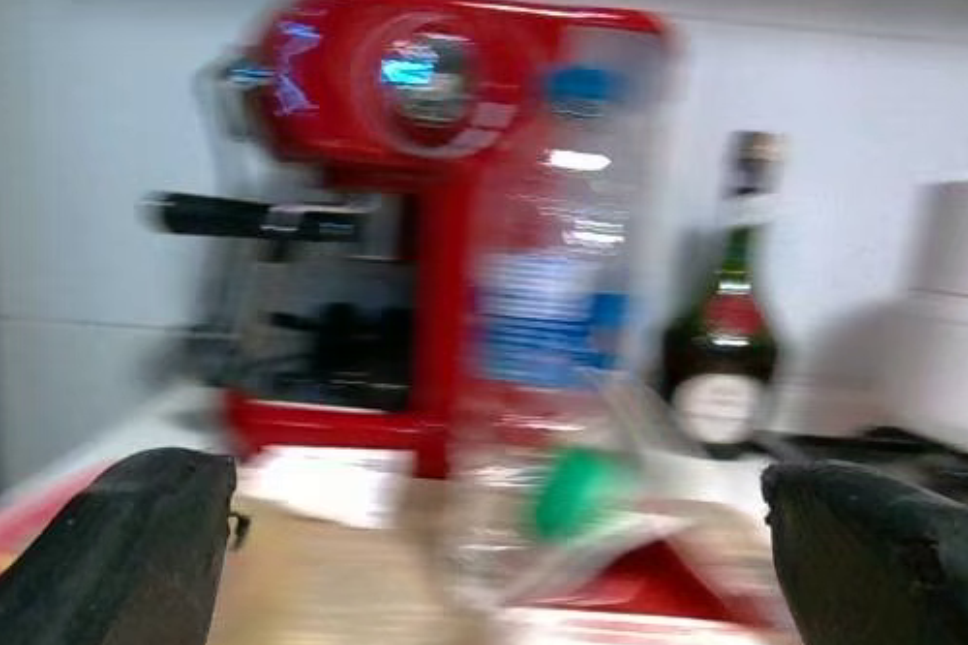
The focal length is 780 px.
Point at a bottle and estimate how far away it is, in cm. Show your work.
Pixel: (721, 347)
Edges: (700, 442), (766, 133)
Apparent size = sqrt((766 - 700)^2 + (442 - 133)^2) = 316 px
Actual size: about 23.5 cm
Depth = focal length * actual size / apparent size = 780 * 23.5 / 316 = 58.0 cm
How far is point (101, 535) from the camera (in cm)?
6.9
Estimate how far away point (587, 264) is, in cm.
28.0
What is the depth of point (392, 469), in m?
0.475
